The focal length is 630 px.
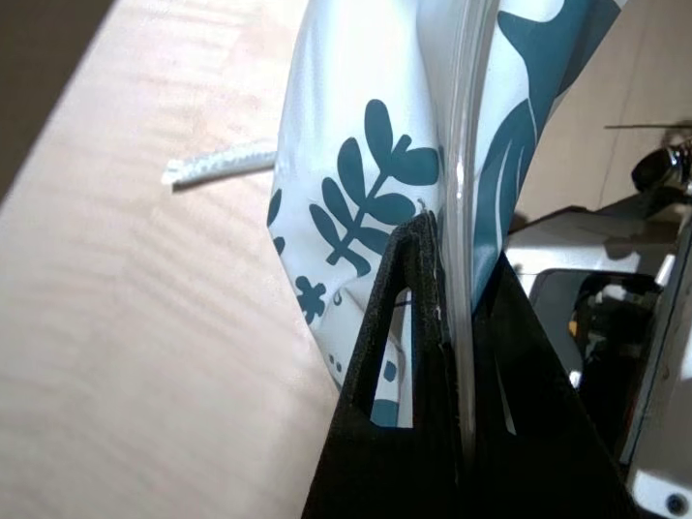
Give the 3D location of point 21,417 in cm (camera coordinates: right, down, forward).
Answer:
(-14.5, 7.1, 29.2)

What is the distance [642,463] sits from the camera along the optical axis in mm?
327

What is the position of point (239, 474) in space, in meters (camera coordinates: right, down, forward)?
(-0.046, 0.093, 0.276)

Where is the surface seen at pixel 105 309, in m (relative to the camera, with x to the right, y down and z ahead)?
(-0.112, 0.023, 0.303)

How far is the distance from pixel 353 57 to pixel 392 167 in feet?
0.086

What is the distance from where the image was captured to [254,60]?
0.329 m

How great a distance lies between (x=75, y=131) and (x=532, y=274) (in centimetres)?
57.5

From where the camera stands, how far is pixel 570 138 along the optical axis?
1051mm

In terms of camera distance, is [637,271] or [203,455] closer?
[203,455]

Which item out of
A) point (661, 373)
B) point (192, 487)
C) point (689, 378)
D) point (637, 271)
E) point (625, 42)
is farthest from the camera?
point (625, 42)

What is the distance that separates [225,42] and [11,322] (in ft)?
0.571

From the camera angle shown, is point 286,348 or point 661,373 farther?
point 661,373

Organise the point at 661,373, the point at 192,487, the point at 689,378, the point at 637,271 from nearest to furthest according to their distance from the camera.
1. the point at 192,487
2. the point at 689,378
3. the point at 661,373
4. the point at 637,271

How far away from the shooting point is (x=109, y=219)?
316 mm

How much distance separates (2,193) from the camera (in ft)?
1.070

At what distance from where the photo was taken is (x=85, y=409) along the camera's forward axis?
290mm

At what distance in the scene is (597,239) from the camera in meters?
0.766

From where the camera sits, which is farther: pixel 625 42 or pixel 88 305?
pixel 625 42

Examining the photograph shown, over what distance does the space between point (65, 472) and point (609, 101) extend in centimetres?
103.3

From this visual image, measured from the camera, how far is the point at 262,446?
0.279m

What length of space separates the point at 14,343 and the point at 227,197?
0.120 meters

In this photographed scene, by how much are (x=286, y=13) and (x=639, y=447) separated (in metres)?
0.305

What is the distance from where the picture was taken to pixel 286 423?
28.1 cm
